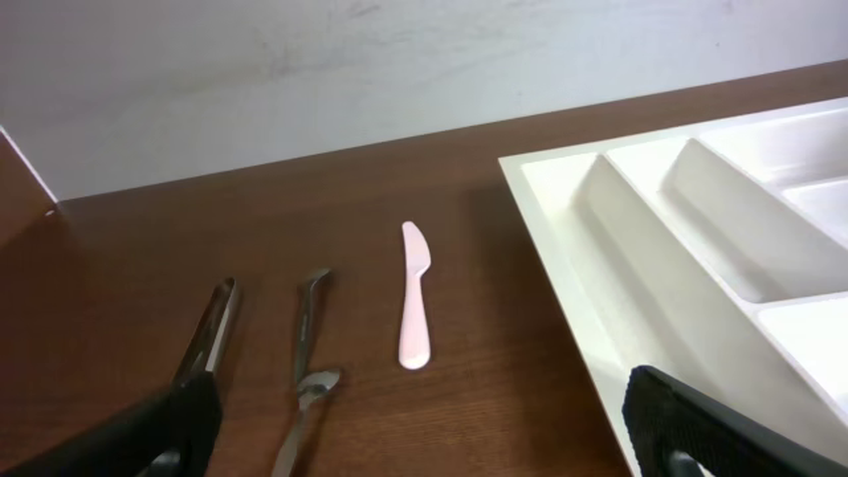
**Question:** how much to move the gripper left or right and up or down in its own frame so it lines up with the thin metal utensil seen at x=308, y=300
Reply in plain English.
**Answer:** Aligning the claw with the thin metal utensil seen at x=308, y=300 in gripper coordinates takes 0.100 m to the left and 0.133 m down.

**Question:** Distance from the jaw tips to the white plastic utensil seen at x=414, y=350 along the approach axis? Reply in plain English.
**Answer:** Measured along the approach axis, the fingertips are short of the white plastic utensil seen at x=414, y=350 by 0.166 m.

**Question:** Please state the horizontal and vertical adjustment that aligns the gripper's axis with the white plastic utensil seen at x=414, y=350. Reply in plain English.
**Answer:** Aligning the claw with the white plastic utensil seen at x=414, y=350 in the end effector's frame takes 0.008 m to the left and 0.131 m down.

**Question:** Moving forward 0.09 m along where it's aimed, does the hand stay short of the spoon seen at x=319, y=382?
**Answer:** Yes.

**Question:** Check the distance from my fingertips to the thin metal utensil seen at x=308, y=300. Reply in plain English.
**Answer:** The thin metal utensil seen at x=308, y=300 is located 0.286 m from the end effector's fingertips.

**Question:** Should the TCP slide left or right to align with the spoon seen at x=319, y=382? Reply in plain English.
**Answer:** Horizontally, the spoon seen at x=319, y=382 is offset from the gripper to the left.

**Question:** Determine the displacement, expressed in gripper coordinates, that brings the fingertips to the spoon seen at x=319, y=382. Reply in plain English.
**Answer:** Using the gripper's own axes, the move from the fingertips to the spoon seen at x=319, y=382 is 0.072 m to the left, 0.143 m down and 0.148 m forward.

